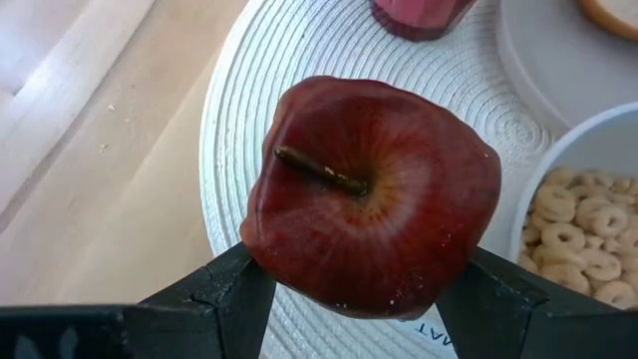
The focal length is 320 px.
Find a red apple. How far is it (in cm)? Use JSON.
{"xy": [371, 194], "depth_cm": 6.9}
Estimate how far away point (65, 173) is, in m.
0.179
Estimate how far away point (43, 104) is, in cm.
18.8
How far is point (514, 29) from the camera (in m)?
0.203
